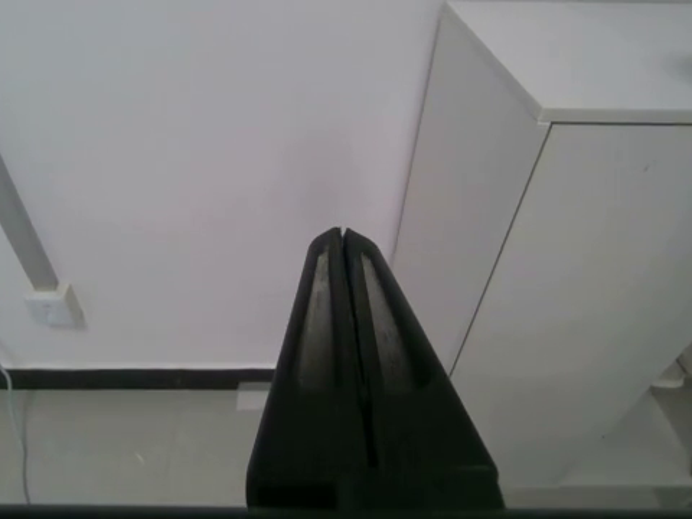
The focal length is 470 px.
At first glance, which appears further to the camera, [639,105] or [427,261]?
[427,261]

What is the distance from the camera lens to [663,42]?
385 millimetres

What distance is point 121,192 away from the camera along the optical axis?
590mm

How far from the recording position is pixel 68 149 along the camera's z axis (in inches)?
21.40

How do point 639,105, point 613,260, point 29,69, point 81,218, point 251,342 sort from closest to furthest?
point 639,105
point 613,260
point 29,69
point 81,218
point 251,342

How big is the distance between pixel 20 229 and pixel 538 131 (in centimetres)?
63.7

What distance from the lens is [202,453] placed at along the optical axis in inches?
32.04

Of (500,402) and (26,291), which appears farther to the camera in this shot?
(26,291)

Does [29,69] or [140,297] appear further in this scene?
[140,297]

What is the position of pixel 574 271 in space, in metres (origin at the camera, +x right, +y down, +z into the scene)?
(0.178, 0.010, 0.386)

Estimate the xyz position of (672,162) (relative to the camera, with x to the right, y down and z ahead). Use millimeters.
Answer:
(210, -63, 323)

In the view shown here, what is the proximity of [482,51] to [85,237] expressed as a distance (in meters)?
0.550

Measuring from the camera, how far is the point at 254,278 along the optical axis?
715mm

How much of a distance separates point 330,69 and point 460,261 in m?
0.250

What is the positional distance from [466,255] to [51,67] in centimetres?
47.2

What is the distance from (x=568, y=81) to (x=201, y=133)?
39.0cm

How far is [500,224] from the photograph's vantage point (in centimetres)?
35.9

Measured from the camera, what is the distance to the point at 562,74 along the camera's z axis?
332 millimetres

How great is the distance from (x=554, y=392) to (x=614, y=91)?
334mm

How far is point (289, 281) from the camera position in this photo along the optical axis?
0.722 metres

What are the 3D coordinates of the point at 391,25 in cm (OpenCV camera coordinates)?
(4.6, -24.1, 49.2)

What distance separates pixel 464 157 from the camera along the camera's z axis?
0.426 metres

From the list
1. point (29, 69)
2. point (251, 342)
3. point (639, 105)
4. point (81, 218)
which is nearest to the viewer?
point (639, 105)
